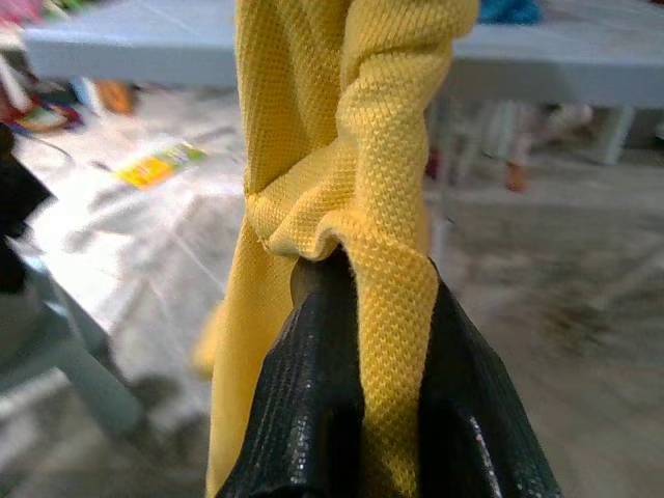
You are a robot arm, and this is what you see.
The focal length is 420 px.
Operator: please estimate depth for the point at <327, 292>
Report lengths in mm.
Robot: around 66 mm
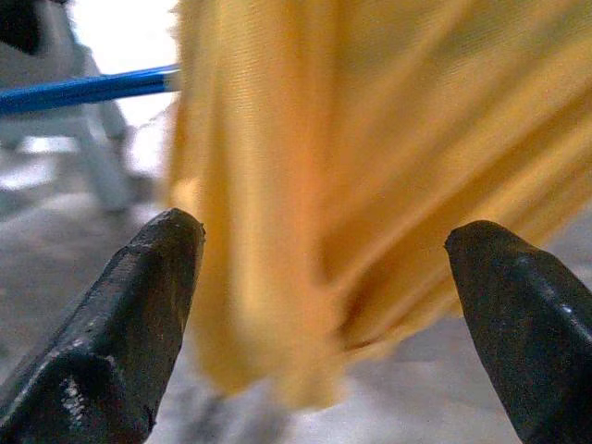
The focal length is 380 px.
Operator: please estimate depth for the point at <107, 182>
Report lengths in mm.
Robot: around 918 mm
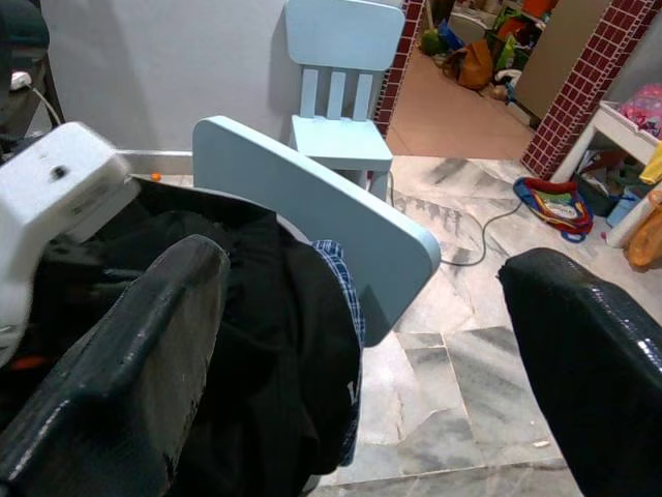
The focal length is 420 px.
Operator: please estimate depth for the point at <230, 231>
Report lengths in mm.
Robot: around 422 mm
